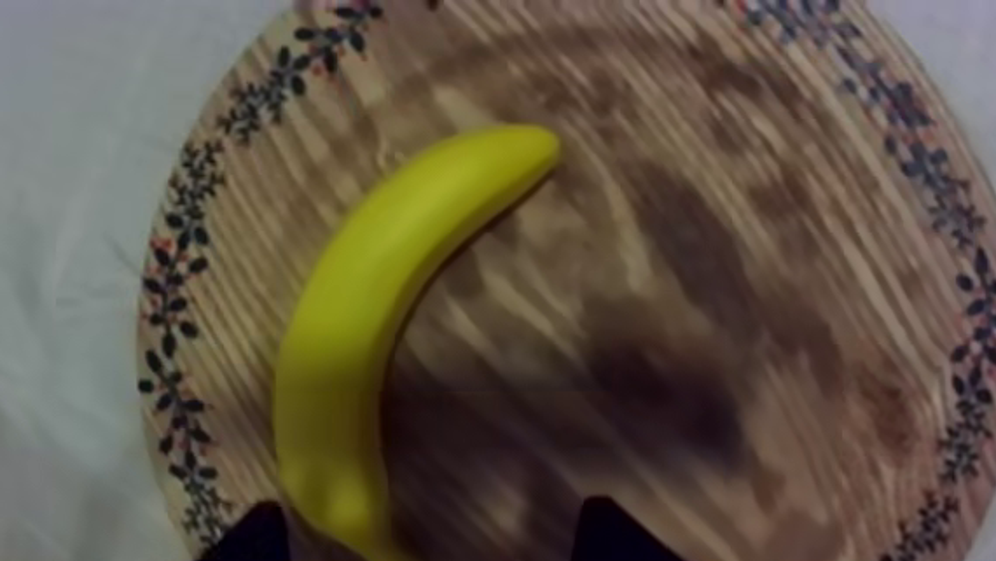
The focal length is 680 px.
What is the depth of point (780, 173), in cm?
19.9
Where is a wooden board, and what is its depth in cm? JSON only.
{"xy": [701, 263], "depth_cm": 20.9}
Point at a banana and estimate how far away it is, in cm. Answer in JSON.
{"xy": [369, 315], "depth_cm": 21.8}
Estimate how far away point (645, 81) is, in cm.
20.9
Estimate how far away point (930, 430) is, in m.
0.184
